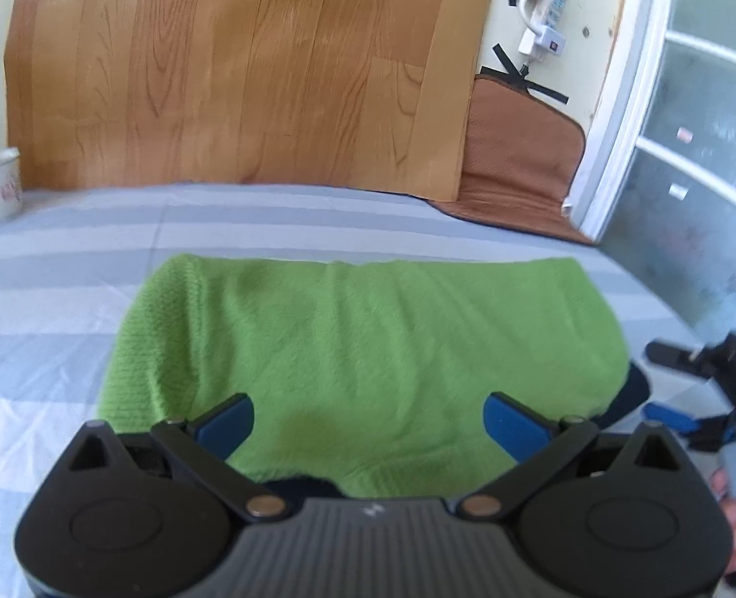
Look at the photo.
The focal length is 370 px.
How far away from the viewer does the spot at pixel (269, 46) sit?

Its depth is about 41.3 centimeters.

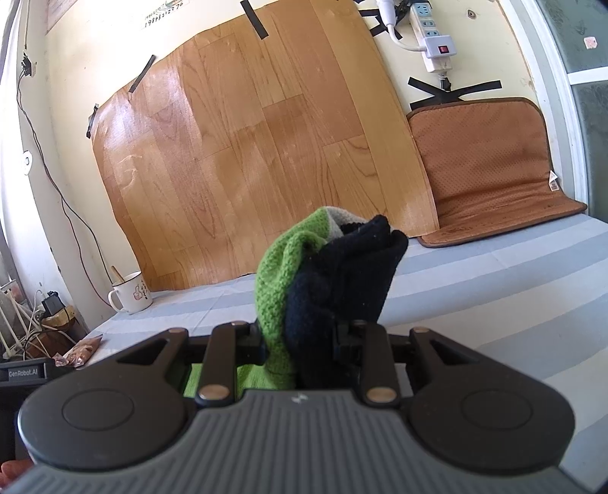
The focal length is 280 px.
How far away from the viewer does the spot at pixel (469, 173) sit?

Its depth is about 48.0 centimeters.

